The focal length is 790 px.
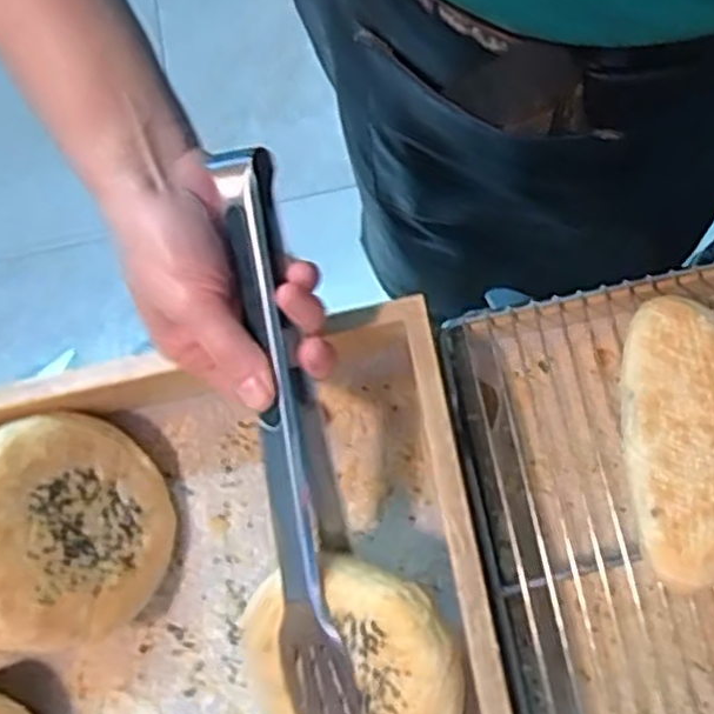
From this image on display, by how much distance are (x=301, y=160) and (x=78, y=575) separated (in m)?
1.232

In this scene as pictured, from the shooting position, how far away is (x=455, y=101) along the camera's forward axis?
0.443 meters

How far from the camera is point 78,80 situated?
34.8 cm

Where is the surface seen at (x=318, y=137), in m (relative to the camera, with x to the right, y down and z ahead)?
(-0.070, -0.437, 1.582)

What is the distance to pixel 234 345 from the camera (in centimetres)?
36.4

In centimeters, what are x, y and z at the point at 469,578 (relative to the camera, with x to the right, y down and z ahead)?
(5.6, 10.7, 38.5)

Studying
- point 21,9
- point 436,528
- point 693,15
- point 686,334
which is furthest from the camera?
point 436,528

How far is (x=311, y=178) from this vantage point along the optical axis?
1584 millimetres

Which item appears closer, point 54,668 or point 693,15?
point 693,15

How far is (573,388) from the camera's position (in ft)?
1.569

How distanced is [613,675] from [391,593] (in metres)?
0.157

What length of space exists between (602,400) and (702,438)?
0.093m

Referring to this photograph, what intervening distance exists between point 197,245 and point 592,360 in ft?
0.834

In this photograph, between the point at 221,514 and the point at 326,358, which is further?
the point at 221,514

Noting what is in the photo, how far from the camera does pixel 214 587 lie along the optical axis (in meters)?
0.488

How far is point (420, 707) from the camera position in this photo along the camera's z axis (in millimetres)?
372

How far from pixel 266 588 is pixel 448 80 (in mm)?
290

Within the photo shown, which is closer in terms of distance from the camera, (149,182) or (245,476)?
(149,182)

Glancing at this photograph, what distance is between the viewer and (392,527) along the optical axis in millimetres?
474

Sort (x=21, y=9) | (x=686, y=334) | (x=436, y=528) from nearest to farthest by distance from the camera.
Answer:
(x=21, y=9) < (x=686, y=334) < (x=436, y=528)

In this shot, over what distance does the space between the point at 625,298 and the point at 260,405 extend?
218 mm

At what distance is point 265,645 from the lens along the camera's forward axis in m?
0.415

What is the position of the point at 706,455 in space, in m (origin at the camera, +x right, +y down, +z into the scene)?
(0.180, 0.051, 0.384)
